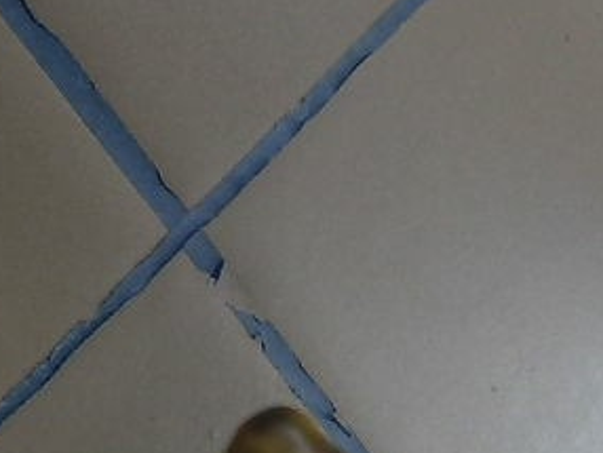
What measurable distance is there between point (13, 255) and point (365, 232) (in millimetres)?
150

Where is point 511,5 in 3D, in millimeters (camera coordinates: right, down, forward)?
(84, -89, 407)

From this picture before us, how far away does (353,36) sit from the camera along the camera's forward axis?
0.362 meters

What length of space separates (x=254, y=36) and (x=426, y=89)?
0.088m

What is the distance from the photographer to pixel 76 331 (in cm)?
32.8

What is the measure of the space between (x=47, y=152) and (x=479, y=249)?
0.218 m

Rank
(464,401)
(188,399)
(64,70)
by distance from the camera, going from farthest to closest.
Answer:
(464,401) → (188,399) → (64,70)

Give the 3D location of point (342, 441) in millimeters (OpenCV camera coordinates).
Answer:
(18, 94, 431)

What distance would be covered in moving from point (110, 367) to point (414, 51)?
0.544 ft

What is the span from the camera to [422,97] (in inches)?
15.50

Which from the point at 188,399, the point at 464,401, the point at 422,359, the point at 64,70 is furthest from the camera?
the point at 464,401

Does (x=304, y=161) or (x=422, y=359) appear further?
(x=422, y=359)

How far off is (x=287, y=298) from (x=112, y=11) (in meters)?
0.137

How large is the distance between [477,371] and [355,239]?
0.392 ft

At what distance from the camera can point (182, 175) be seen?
334mm

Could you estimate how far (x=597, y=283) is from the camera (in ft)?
1.685

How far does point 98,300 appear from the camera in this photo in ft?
1.079

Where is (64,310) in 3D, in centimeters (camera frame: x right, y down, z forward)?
(-7.9, 2.8, 32.2)

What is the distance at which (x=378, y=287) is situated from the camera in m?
0.414

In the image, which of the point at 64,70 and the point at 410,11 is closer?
the point at 64,70

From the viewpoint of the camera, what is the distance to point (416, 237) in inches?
16.46

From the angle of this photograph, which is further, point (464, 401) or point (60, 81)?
point (464, 401)

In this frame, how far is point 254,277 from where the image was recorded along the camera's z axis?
37.0 cm
